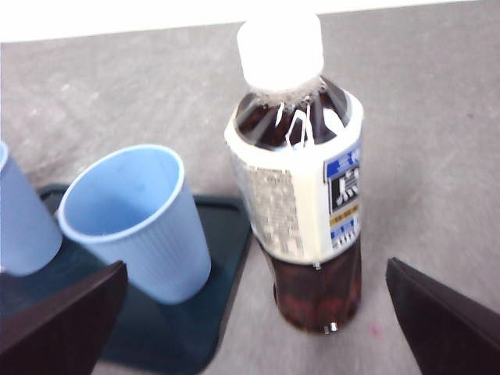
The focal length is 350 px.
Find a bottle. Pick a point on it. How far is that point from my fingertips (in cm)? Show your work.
Where the fingertips would meet: at (259, 270), depth ~ 12.3 cm
Bottle: at (301, 180), depth ~ 14.5 cm
Ahead = object depth - fingertip depth = 14.5 - 12.3 = 2.2 cm
Right of the fingertips ~ 1.7 cm
Down from the fingertips ~ -3.2 cm
Total distance = sqrt(ahead**2 + right**2 + down**2) = sqrt(2.2**2 + 1.7**2 + (-3.2)**2) = 4.2 cm
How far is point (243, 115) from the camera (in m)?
0.14
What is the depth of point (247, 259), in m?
0.30
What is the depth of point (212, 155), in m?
0.40
